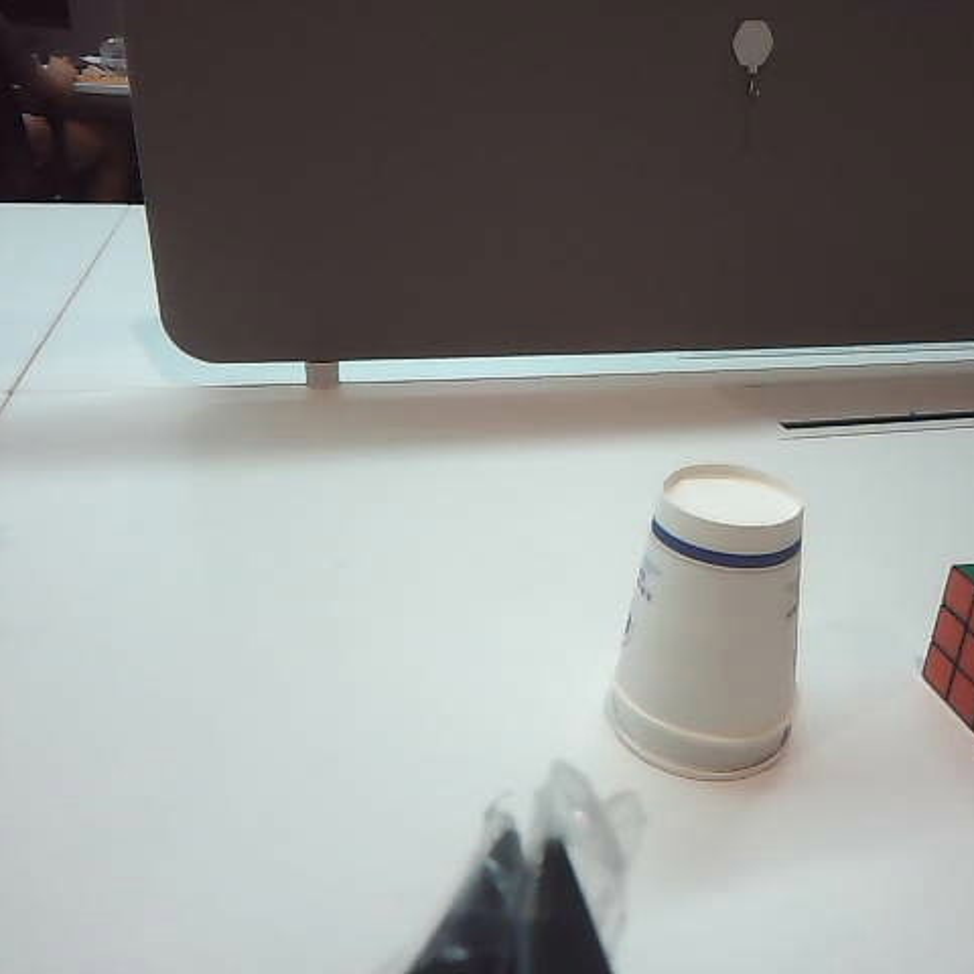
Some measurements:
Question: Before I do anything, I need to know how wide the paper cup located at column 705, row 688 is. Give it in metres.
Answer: 0.06

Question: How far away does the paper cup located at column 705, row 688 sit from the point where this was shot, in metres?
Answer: 0.33

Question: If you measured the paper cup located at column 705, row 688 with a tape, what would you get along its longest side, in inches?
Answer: 5

